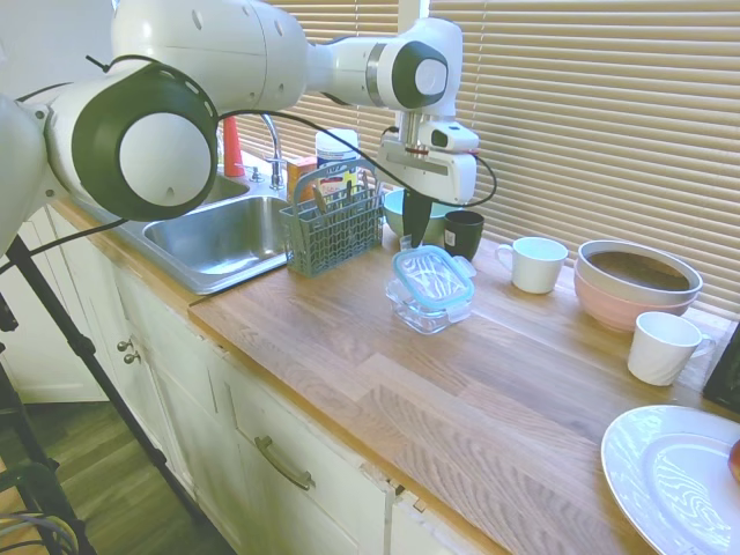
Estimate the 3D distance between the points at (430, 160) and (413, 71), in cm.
15.8
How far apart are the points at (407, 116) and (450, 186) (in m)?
0.128
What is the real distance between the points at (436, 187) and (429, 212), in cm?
6.5
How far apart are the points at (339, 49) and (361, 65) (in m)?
0.051
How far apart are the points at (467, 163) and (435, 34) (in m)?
0.182
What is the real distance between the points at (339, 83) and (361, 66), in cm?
4.9
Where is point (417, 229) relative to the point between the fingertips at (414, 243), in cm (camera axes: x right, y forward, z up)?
0.3, -2.9, 2.2
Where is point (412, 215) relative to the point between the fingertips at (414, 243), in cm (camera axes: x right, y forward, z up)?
-0.6, -2.5, 4.6
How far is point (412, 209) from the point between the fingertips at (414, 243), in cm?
6.2
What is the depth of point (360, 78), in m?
0.621
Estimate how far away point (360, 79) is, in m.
0.621
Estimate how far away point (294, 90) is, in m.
0.457
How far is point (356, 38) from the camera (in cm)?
63.7
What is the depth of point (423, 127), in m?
0.679
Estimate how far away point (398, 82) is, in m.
0.586
